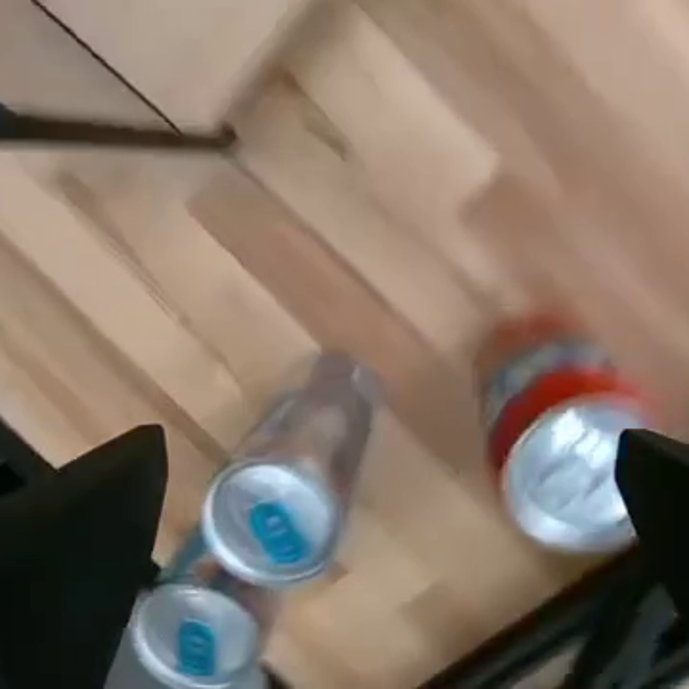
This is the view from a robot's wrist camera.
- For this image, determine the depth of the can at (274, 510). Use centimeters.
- Seen from the camera, the can at (274, 510) lies at a depth of 22.0 cm.
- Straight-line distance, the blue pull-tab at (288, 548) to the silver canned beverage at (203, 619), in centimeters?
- Going straight from the blue pull-tab at (288, 548) to the silver canned beverage at (203, 619) covers 4.8 cm.
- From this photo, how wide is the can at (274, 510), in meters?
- Measured across, the can at (274, 510) comes to 0.047 m.
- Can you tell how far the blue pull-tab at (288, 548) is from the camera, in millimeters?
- The z-distance from the camera to the blue pull-tab at (288, 548) is 223 mm.
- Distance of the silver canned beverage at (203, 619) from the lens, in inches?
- The range from the camera to the silver canned beverage at (203, 619) is 9.3 in.
